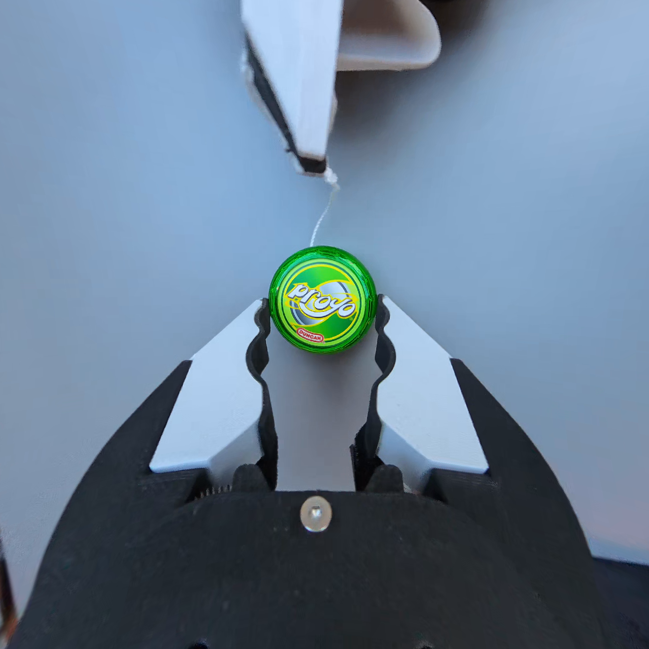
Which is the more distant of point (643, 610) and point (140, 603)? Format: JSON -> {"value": "point (643, 610)"}
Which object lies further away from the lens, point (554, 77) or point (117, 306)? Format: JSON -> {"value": "point (117, 306)"}
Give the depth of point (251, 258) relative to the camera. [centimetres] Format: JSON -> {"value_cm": 16.4}
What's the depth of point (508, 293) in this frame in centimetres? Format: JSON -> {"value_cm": 15.3}
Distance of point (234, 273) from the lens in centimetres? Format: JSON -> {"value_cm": 16.8}
